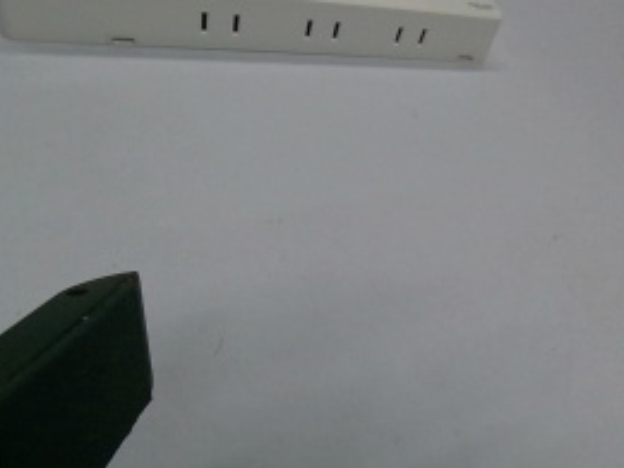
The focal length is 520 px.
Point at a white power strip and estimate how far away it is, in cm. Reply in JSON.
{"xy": [394, 30], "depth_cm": 23.6}
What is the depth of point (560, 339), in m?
0.17
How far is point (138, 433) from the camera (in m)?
0.12
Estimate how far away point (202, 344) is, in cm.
13.9
